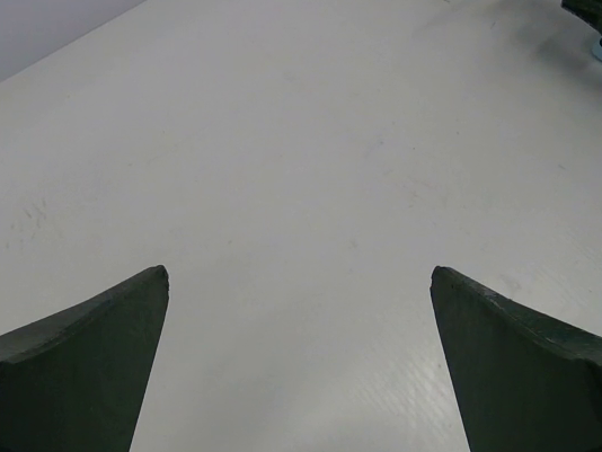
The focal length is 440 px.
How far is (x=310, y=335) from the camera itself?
1.239 ft

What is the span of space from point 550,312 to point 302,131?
0.952 ft

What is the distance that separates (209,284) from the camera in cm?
41.2

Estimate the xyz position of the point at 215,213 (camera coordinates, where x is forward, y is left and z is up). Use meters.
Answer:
(0.445, 0.085, 0.012)

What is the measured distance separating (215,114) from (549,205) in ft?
1.167

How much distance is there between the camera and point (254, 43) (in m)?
0.544

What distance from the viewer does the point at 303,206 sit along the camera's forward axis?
0.434 meters

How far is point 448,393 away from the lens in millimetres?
343

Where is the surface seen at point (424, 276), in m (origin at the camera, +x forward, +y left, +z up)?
(0.387, -0.108, -0.044)

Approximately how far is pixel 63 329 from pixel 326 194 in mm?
357

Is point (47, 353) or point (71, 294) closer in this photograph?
point (47, 353)

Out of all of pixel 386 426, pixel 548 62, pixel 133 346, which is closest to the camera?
pixel 133 346

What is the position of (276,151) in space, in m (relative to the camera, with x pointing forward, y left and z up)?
(0.468, 0.025, 0.078)

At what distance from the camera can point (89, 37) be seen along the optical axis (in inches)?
23.35

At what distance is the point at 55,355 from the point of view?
0.083 meters

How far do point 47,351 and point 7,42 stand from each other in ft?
2.027

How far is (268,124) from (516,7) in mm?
324

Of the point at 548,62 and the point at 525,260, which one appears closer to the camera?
the point at 525,260

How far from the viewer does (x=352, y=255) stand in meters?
0.405

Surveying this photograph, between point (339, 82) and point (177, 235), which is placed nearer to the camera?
point (177, 235)

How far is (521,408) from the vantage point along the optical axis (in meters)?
0.088

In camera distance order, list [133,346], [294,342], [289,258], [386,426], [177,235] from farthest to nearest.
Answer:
[177,235]
[289,258]
[294,342]
[386,426]
[133,346]

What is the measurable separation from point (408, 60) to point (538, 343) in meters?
0.471
